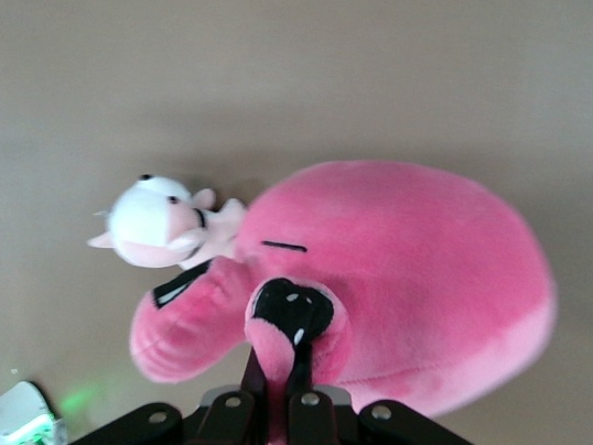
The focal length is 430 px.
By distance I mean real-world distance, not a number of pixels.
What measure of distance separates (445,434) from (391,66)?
43.4cm

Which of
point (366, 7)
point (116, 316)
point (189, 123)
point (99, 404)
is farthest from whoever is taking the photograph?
point (99, 404)

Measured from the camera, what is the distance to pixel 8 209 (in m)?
0.96

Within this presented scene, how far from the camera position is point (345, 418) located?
0.383 ft

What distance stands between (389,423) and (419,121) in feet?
1.33

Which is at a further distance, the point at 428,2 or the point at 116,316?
the point at 116,316

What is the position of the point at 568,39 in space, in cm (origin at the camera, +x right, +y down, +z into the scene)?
(25.0, -16.9, 37.6)

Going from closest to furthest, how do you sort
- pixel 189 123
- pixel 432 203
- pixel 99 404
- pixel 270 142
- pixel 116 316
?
1. pixel 432 203
2. pixel 270 142
3. pixel 189 123
4. pixel 116 316
5. pixel 99 404

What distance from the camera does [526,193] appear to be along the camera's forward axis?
0.42 m

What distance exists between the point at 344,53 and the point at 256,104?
0.14 m

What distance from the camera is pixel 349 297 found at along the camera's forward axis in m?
0.18

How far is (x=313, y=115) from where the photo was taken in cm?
52.6

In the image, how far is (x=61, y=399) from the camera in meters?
1.00

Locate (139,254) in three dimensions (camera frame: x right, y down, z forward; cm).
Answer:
(-18.2, 3.8, 50.1)

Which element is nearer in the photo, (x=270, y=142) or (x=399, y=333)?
(x=399, y=333)

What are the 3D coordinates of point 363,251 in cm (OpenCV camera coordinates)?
(3.0, 1.3, 19.3)

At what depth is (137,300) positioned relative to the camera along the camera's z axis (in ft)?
2.56

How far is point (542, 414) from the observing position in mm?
454

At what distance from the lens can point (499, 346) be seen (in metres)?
0.19

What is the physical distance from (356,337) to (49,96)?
84.8 centimetres

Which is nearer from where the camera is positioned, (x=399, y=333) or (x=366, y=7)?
(x=399, y=333)

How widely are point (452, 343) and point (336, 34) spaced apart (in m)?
0.41

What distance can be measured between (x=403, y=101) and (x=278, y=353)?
1.282 feet
